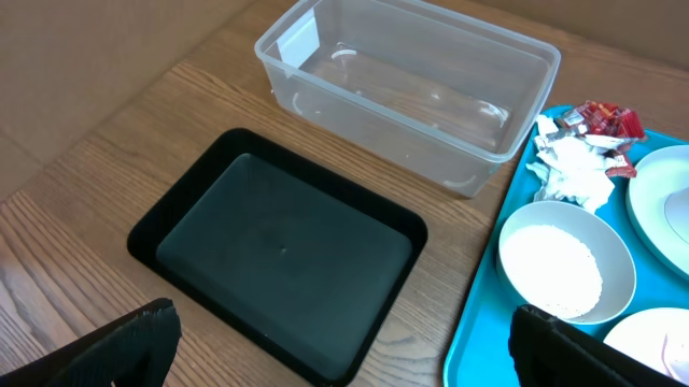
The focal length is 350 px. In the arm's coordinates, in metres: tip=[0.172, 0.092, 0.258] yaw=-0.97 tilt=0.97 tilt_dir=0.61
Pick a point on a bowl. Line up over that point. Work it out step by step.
Bowl: pixel (558, 214)
Spot straight below the gripper: (347, 370)
Offset right in the image: about 0.218 m
Offset up in the image: about 0.144 m
Image right, in the arm's axes = (cos(yaw), sin(yaw)) = (cos(-0.97), sin(-0.97)) = (0.565, -0.825)
Image up, in the arm's axes = (-sin(yaw), cos(yaw)) = (0.825, 0.565)
Move = offset right * image right + offset up * image up = 0.218 * (0.565, -0.825) + 0.144 * (0.825, 0.565) = (0.242, -0.098) m
Goal = tip + move = (0.172, 0.092) + (0.242, -0.098) = (0.414, -0.006) m
Distance to move = sqrt(0.242^2 + (-0.098)^2) = 0.261 m
Already lined up (within 0.02 m)? 0.261 >= 0.02, so no
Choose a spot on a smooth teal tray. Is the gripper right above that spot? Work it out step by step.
Smooth teal tray: pixel (479, 366)
Spot straight below the gripper: (347, 370)
Offset right in the image: about 0.124 m
Offset up in the image: about 0.005 m
Image right, in the arm's axes = (cos(yaw), sin(yaw)) = (cos(-0.97), sin(-0.97)) = (0.565, -0.825)
Image up, in the arm's axes = (-sin(yaw), cos(yaw)) = (0.825, 0.565)
Move = offset right * image right + offset up * image up = 0.124 * (0.565, -0.825) + 0.005 * (0.825, 0.565) = (0.074, -0.099) m
Goal = tip + move = (0.172, 0.092) + (0.074, -0.099) = (0.246, -0.007) m
Distance to move = sqrt(0.074^2 + (-0.099)^2) = 0.124 m
Lined up (within 0.02 m)? 0.124 >= 0.02, so no
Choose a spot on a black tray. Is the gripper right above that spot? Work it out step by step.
Black tray: pixel (287, 247)
Spot straight below the gripper: (347, 370)
Offset right in the image: about -0.067 m
Offset up in the image: about 0.123 m
Image right, in the arm's axes = (cos(yaw), sin(yaw)) = (cos(-0.97), sin(-0.97)) = (0.565, -0.825)
Image up, in the arm's axes = (-sin(yaw), cos(yaw)) = (0.825, 0.565)
Move = offset right * image right + offset up * image up = -0.067 * (0.565, -0.825) + 0.123 * (0.825, 0.565) = (0.064, 0.125) m
Goal = tip + move = (0.172, 0.092) + (0.064, 0.125) = (0.236, 0.217) m
Distance to move = sqrt(0.064^2 + 0.125^2) = 0.140 m
Lined up (within 0.02 m)? 0.140 >= 0.02, so no
